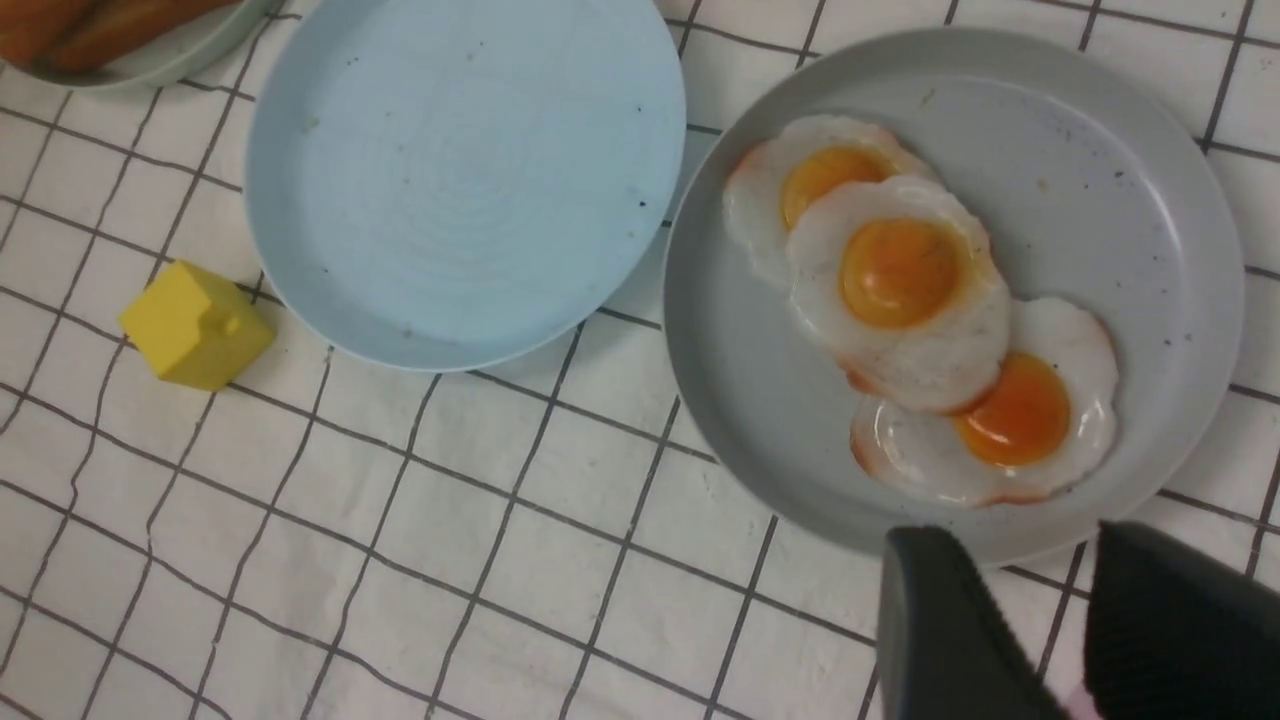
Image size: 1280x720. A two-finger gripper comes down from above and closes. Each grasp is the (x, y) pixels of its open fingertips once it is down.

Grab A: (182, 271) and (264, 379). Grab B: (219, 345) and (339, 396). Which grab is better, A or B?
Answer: A

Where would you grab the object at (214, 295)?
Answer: [[169, 396], [273, 285]]

